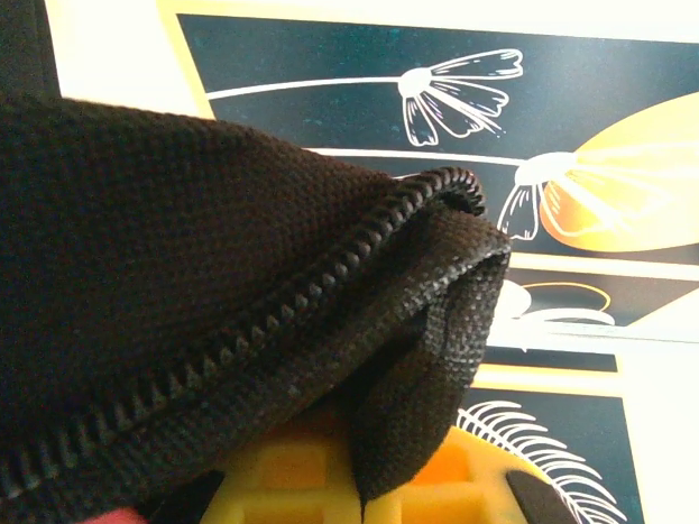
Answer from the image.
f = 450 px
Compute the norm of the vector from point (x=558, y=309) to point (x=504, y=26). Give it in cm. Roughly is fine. roughly 56 cm
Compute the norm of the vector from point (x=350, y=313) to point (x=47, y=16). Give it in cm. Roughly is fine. roughly 36 cm
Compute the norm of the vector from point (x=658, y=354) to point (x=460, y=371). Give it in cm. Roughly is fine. roughly 93 cm
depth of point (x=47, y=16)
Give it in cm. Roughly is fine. roughly 30 cm
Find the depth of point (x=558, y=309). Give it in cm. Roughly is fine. roughly 73 cm
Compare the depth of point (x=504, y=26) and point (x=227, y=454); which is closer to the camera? point (x=227, y=454)
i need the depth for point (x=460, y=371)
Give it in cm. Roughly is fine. roughly 6 cm
